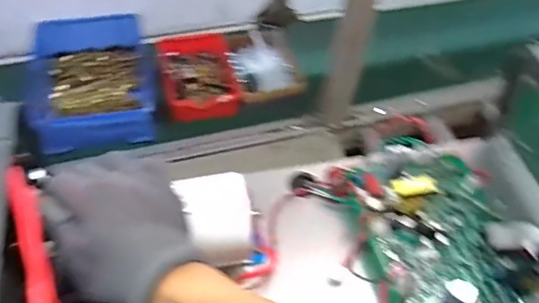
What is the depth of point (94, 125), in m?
0.916
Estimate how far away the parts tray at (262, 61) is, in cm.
104.0
